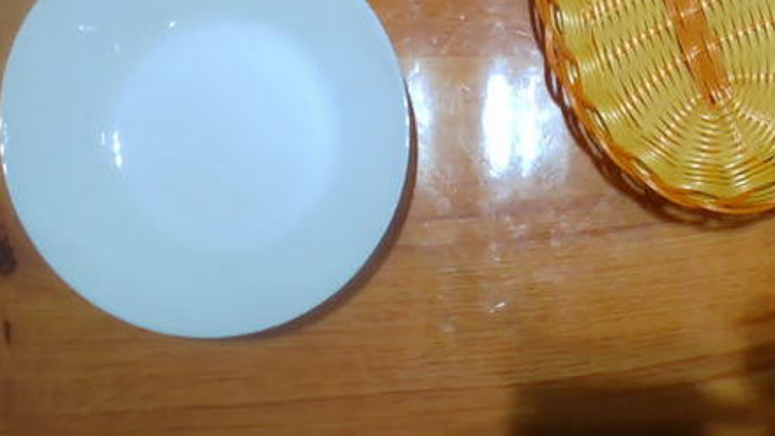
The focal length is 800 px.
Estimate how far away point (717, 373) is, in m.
0.426
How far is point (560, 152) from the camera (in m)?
0.422
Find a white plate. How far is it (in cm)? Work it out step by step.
Position in the image: (203, 115)
Edges: (0, 151), (408, 151)
Size in pixels = 408 - 0 = 408 px
Actual size ~ 20.4 cm
Distance = focal length * actual size / size in pixels = 800 * 20.4 / 408 = 40.0 cm
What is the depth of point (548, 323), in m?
0.428
